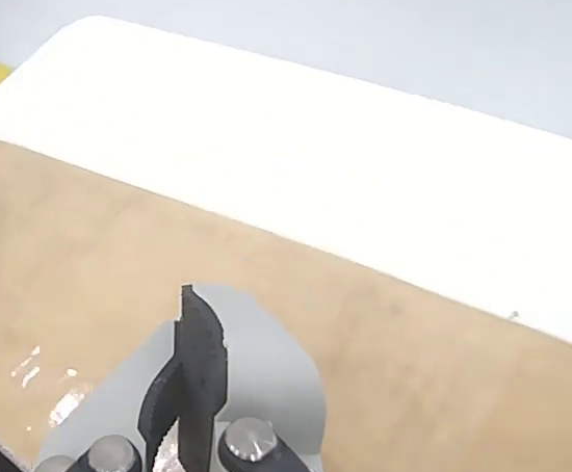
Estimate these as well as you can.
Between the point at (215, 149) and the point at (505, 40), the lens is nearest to the point at (215, 149).
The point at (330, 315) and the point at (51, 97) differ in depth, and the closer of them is the point at (330, 315).
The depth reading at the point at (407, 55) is 57.3 inches.
